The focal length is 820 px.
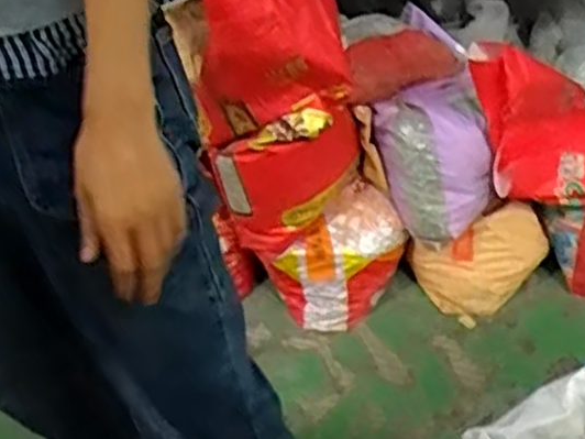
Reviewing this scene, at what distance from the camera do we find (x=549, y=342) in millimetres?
1461

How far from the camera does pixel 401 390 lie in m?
1.447

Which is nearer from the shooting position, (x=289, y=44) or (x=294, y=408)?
(x=289, y=44)

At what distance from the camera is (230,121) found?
4.529 feet

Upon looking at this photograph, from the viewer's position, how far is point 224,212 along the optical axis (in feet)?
5.005

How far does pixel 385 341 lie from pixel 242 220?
1.127 ft

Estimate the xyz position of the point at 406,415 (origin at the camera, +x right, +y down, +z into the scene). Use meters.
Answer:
(0.192, 0.331, 1.388)

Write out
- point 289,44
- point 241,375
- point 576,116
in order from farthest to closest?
point 576,116 > point 289,44 > point 241,375

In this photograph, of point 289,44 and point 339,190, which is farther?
point 339,190

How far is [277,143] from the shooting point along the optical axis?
1.387 meters

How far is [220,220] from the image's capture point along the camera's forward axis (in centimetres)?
153.0

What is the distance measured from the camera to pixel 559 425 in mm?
662

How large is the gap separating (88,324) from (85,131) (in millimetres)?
280

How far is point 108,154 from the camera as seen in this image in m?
0.540

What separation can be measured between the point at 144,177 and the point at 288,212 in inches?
36.10

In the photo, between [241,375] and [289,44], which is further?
[289,44]

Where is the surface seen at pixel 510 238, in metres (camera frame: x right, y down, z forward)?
(0.395, 0.034, 1.471)

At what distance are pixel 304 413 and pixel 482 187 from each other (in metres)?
0.506

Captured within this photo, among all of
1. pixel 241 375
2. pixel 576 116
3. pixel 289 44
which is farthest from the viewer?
pixel 576 116

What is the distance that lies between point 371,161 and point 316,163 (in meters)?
0.114

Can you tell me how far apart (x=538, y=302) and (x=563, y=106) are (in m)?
0.364

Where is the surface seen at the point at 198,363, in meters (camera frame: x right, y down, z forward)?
(-0.091, 0.140, 0.806)

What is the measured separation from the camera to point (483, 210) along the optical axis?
57.01 inches
